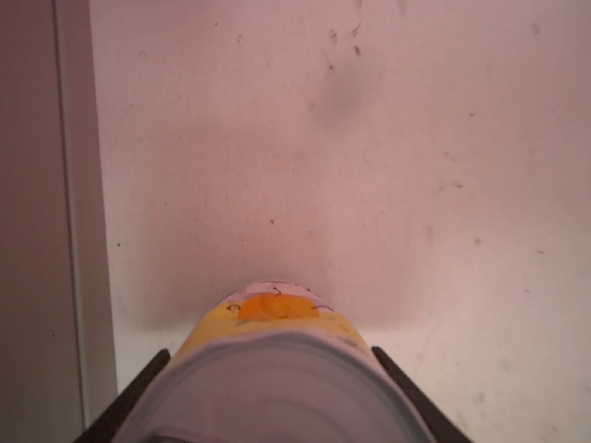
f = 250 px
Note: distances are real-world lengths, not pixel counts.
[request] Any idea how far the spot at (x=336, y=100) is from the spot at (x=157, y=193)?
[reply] 10.5 centimeters
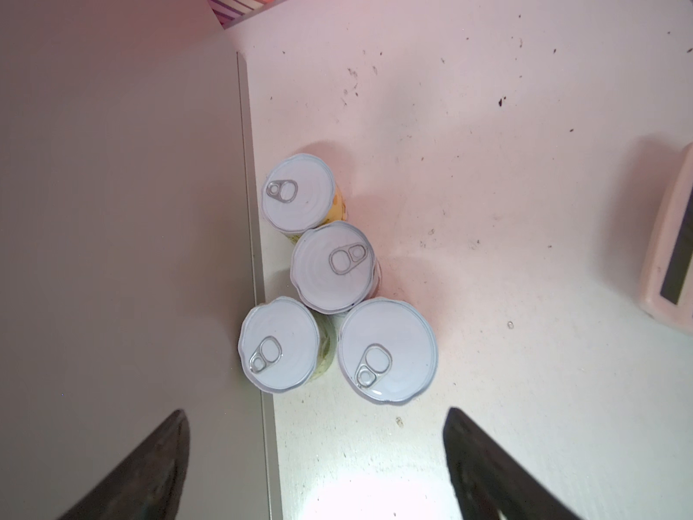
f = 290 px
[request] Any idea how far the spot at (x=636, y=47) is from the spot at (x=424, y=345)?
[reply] 32.5 centimeters
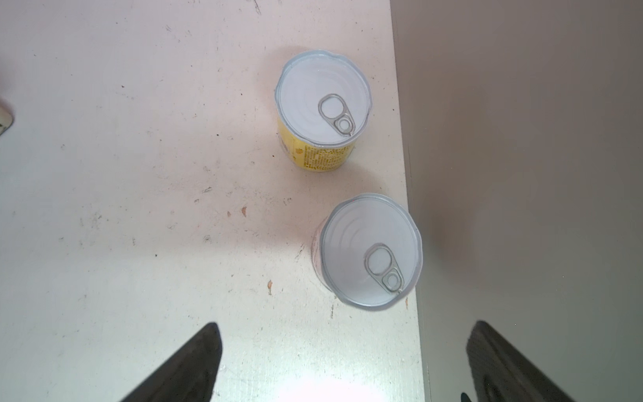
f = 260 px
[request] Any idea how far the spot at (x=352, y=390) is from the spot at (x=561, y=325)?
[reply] 16.7 centimeters
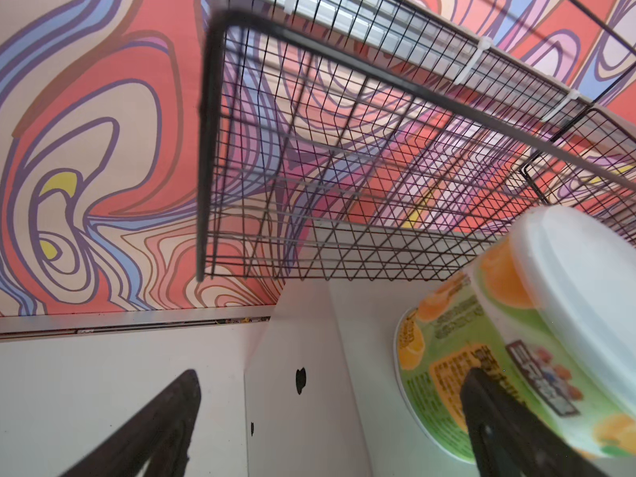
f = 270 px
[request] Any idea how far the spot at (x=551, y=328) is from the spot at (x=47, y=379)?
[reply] 52.3 centimeters
